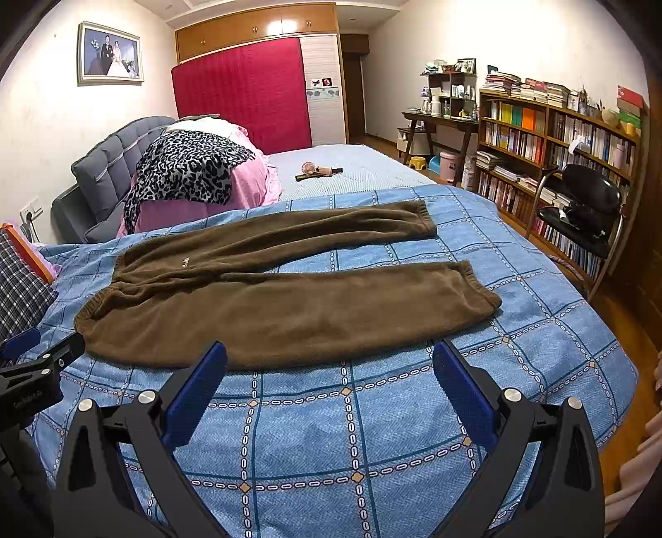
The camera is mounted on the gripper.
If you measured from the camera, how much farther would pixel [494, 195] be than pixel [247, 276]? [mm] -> 1546mm
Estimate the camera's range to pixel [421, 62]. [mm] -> 2531mm
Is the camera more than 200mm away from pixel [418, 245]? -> yep
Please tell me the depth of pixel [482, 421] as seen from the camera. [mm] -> 64mm
